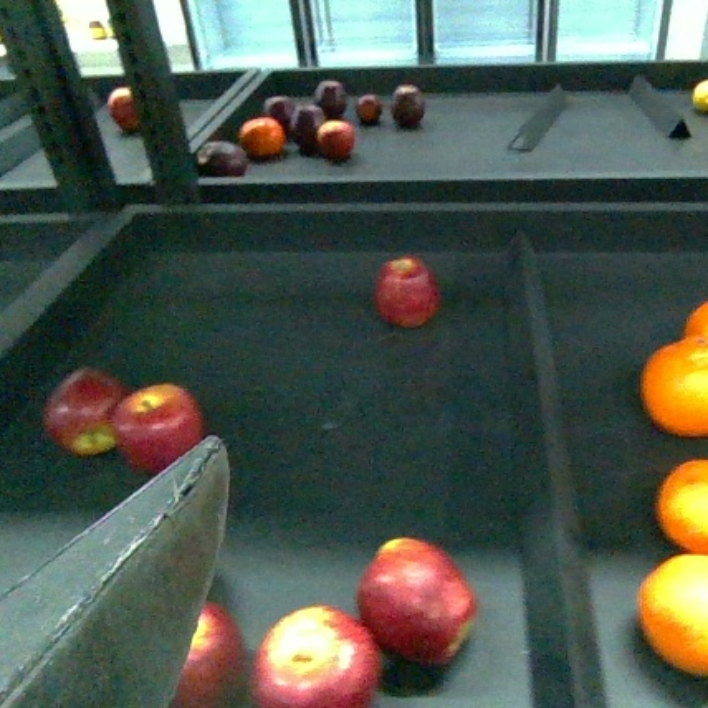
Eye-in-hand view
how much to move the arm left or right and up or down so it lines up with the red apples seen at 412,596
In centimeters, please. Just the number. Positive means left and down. [3.0, 31.0]
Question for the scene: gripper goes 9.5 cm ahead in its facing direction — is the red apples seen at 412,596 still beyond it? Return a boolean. True
